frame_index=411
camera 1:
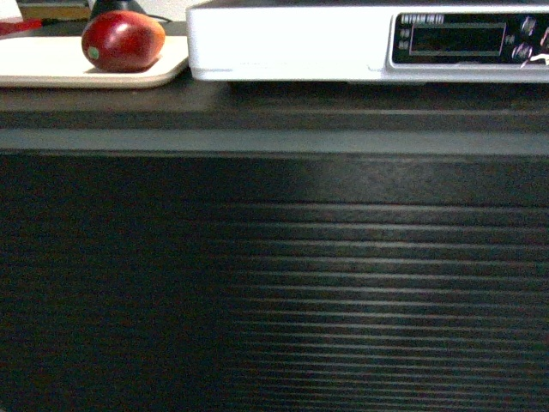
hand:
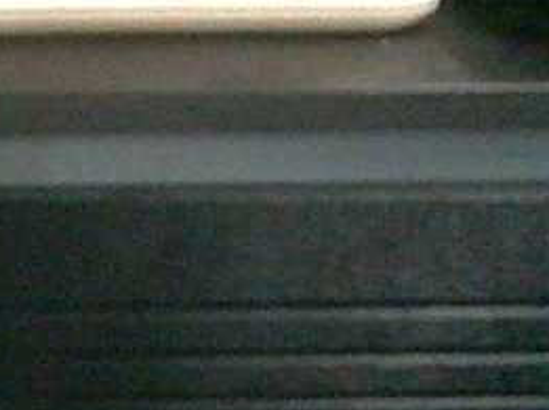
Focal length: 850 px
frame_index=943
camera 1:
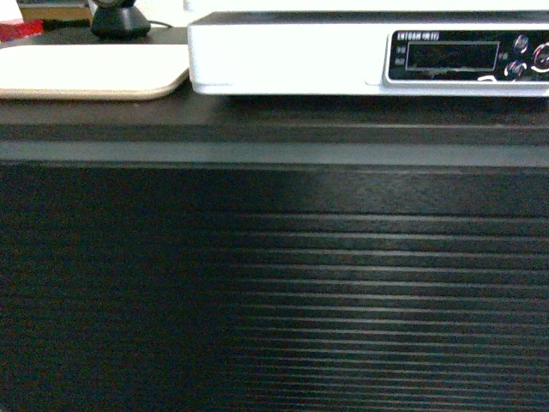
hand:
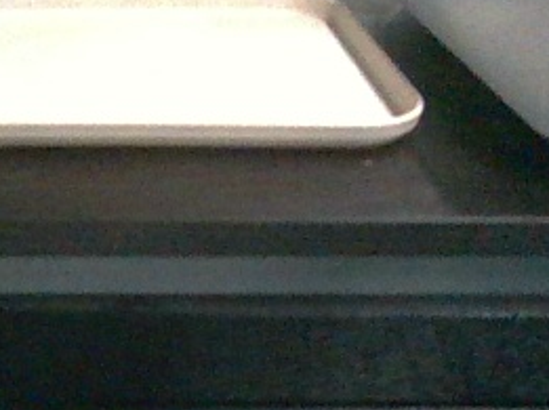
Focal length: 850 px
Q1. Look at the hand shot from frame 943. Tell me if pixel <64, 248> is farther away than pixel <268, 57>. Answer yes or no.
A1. No.

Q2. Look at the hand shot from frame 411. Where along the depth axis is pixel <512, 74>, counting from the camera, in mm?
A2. Roughly 311 millimeters from the viewpoint.

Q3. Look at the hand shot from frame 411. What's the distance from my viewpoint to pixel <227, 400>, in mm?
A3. 337 millimeters, roughly.

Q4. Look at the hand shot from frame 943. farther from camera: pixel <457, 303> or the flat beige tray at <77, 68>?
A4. The flat beige tray at <77, 68> is further away.

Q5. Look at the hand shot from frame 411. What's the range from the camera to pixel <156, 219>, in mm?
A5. 300 millimeters from the camera.

